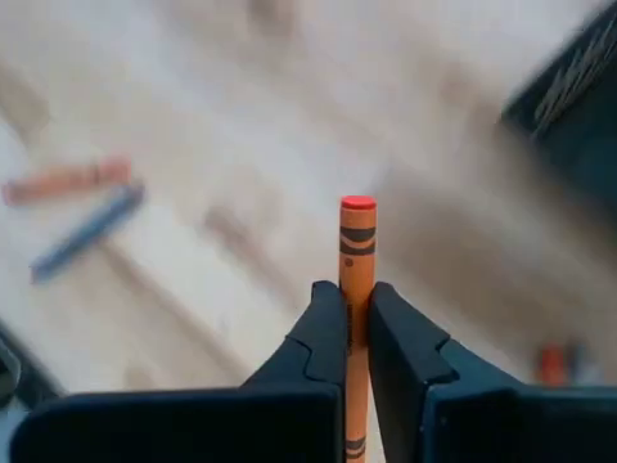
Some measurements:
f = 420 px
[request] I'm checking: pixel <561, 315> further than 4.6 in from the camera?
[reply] yes
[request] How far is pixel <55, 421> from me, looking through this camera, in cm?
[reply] ~3.5 cm
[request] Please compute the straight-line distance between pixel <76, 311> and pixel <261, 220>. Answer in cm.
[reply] ~13.1 cm
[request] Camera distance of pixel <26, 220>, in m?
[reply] ~0.264 m
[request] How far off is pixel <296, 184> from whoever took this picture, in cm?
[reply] ~20.8 cm
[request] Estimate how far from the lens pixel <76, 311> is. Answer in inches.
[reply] ~9.9 in
